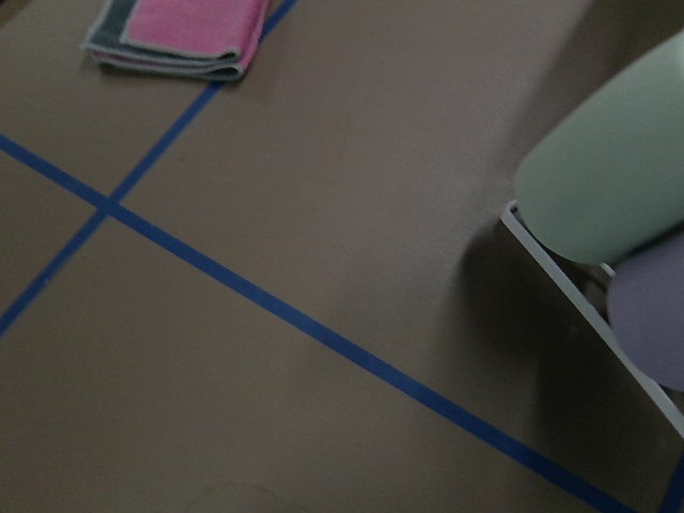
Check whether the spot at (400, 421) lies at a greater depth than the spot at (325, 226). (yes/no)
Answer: No.
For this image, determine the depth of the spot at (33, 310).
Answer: 31.9 centimetres.
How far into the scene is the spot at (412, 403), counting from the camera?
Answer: 29.0 centimetres.
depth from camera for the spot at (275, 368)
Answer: 30.1 centimetres.
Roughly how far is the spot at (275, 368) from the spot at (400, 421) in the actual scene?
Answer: 8.1 centimetres.
